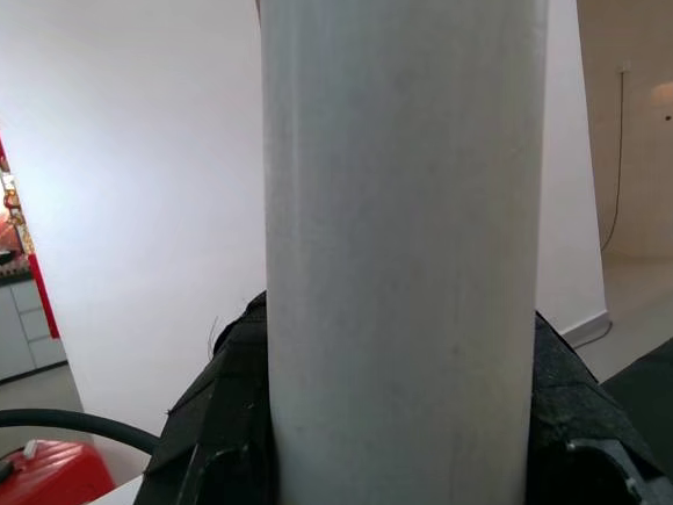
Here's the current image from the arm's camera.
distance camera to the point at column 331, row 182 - 0.054 m
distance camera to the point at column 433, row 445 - 0.055 m
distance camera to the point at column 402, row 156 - 0.052 m
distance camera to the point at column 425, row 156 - 0.053 m
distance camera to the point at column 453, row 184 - 0.053 m
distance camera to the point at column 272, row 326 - 0.062 m
